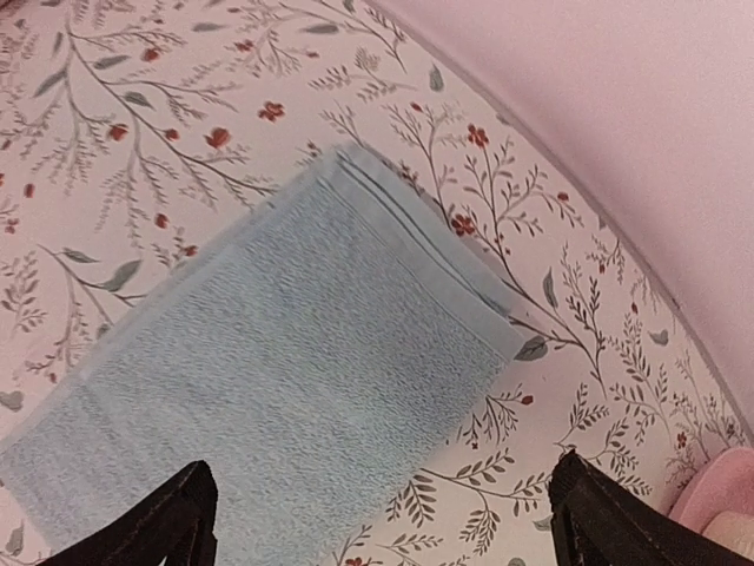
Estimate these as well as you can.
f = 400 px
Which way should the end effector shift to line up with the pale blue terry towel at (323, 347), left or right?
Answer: left
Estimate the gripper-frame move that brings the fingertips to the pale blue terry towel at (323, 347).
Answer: left: 31 millimetres, down: 36 millimetres and forward: 116 millimetres
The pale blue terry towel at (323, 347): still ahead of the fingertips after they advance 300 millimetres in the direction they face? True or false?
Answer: false
